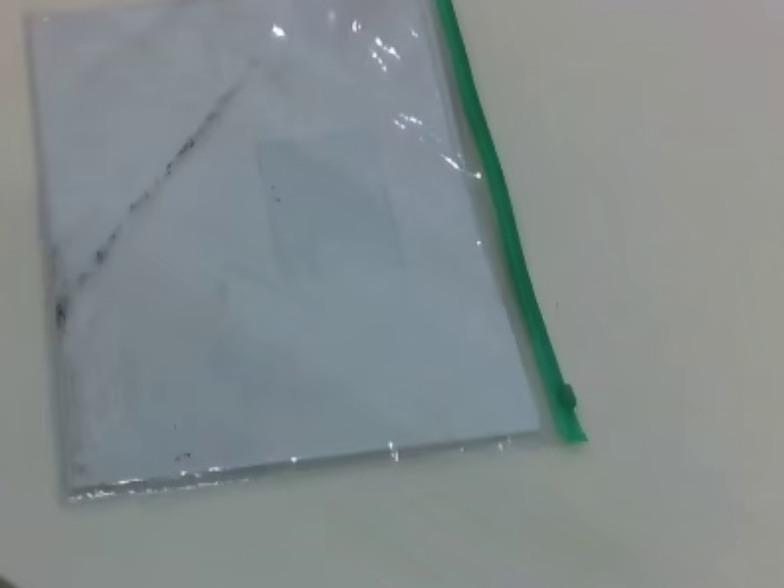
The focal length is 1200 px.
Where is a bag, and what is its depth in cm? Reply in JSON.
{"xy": [266, 244], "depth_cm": 60.3}
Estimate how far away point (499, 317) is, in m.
0.586
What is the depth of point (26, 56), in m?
0.665
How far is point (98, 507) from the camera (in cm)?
52.3
